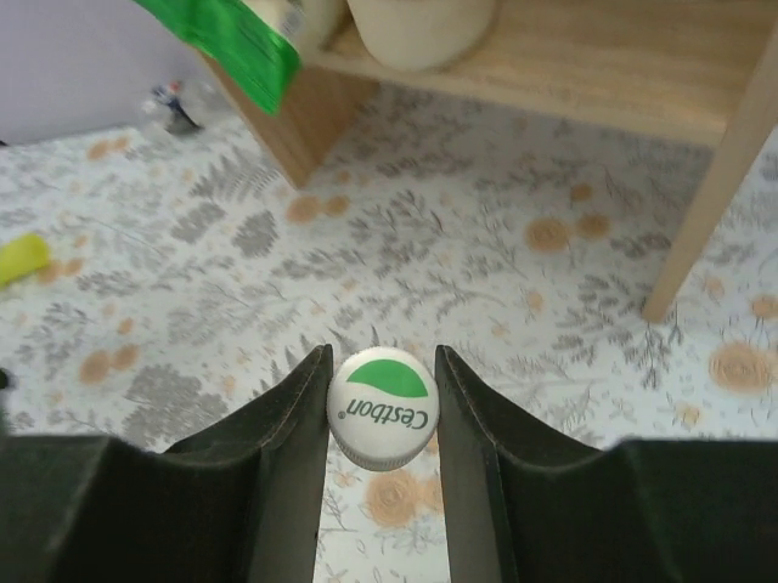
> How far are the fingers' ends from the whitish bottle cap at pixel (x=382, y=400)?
I'd put it at 0.025 meters.
